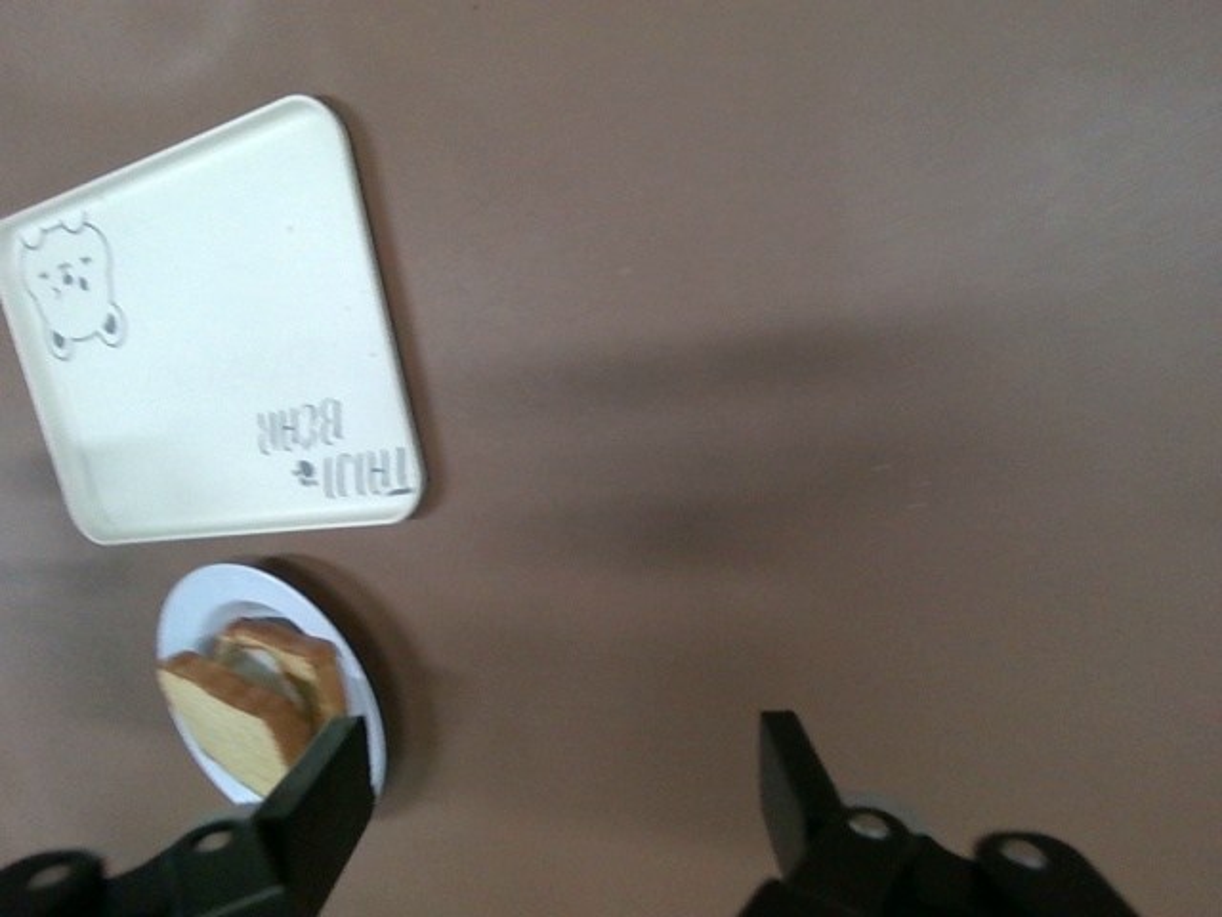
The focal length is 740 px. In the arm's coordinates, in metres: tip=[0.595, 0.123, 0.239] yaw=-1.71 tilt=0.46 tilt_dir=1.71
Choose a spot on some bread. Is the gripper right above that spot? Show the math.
Bread: pixel (308, 660)
Going straight down, the gripper lands at: (793, 476)
Gap right in the image ≈ -0.300 m
Gap up in the image ≈ -0.143 m
Image right, in the arm's axes = (cos(yaw), sin(yaw)) = (cos(-1.71), sin(-1.71)) = (-0.139, -0.990)
Image up, in the arm's axes = (-sin(yaw), cos(yaw)) = (0.990, -0.139)
Move = gap right × image right + gap up × image up = -0.300 × (-0.139, -0.990) + (-0.143) × (0.990, -0.139) = (-0.100, 0.317) m
New position = tip + move = (0.595, 0.123) + (-0.100, 0.317) = (0.495, 0.440) m
Distance to move = √((-0.100)² + 0.317²) = 0.332 m
Lined up (within 0.02 m)? 0.332 ≥ 0.02, so no
